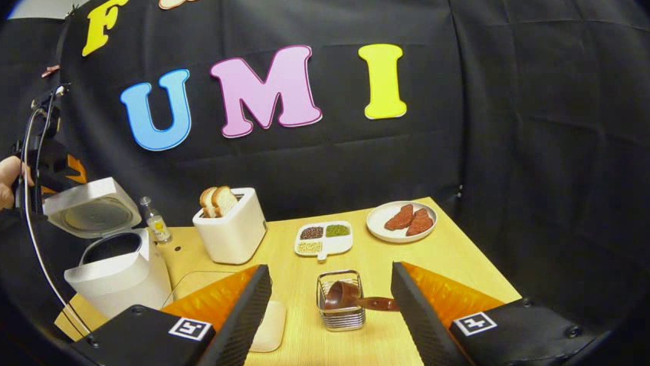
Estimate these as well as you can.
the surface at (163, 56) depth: 643 millimetres.
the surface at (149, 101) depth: 698 millimetres.
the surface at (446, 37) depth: 741 millimetres.
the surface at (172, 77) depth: 683 millimetres.
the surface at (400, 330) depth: 336 millimetres.
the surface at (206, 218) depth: 564 millimetres.
